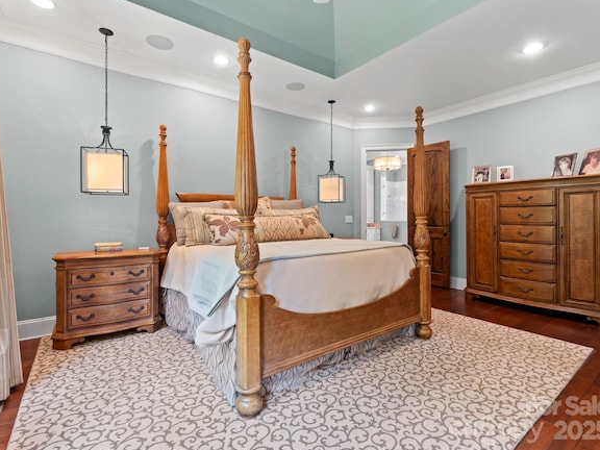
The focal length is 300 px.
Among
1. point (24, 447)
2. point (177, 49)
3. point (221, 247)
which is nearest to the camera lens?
point (24, 447)

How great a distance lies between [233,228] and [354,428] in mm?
1801

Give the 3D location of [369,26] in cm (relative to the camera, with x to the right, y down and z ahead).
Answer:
(71, -204, 309)

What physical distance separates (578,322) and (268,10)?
173 inches

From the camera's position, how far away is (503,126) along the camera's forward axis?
13.2ft

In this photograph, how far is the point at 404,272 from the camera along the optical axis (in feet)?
8.26

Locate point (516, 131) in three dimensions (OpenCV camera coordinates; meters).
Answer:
(2.82, -1.21, 3.92)

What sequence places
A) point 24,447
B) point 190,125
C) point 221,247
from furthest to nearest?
point 190,125 > point 221,247 > point 24,447

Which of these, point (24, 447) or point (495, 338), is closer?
point (24, 447)

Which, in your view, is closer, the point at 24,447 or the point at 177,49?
the point at 24,447

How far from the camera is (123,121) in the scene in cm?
305

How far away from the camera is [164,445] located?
4.49ft

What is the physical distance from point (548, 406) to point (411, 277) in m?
1.12

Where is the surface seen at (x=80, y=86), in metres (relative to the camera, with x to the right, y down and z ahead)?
(-2.07, -1.30, 2.84)

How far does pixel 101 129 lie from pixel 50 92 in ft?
1.58

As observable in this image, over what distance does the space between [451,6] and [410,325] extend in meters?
2.68

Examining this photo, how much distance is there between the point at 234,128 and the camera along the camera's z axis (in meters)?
3.82

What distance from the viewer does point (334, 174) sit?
4.76m

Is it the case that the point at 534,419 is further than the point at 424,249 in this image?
No

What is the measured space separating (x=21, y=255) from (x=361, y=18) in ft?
12.9

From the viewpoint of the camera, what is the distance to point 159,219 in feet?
10.1

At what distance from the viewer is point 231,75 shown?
3.52 m

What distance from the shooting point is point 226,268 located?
1838 millimetres
